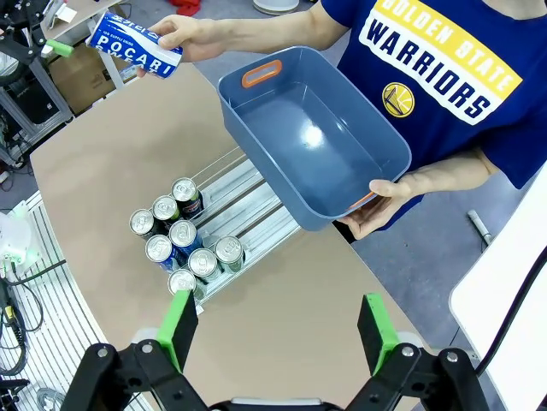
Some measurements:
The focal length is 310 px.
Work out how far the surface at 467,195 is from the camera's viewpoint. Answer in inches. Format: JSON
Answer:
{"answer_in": 71.8}
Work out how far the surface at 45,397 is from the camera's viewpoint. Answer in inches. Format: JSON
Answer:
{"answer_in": 24.1}
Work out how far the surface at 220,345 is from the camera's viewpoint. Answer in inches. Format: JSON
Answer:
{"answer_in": 24.3}
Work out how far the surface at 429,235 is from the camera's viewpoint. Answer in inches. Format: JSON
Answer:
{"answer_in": 68.0}
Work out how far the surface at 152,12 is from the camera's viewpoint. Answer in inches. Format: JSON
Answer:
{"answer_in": 85.5}
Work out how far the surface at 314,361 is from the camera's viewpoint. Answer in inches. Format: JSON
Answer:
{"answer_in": 24.2}
